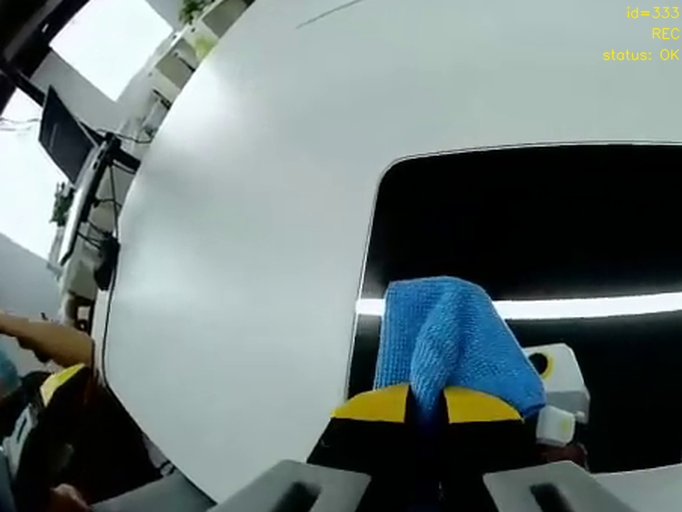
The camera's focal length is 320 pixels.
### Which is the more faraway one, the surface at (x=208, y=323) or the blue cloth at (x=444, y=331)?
The surface at (x=208, y=323) sits farther back.

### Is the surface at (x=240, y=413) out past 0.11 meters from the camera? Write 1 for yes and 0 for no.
1

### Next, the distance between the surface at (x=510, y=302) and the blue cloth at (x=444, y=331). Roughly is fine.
About 0.04 meters apart.

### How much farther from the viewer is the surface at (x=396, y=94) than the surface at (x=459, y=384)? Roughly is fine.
It's 0.11 meters farther away.

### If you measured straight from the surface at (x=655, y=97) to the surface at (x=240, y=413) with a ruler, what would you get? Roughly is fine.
Close to 0.34 meters.

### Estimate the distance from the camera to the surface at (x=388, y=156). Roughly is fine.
0.19 meters from the camera.

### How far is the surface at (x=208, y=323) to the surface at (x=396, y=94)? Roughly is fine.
Just about 0.23 meters.

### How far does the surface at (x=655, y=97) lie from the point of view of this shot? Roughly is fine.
That's 0.10 meters.

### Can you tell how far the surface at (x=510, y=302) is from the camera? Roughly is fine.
The camera is 0.12 meters from the surface at (x=510, y=302).

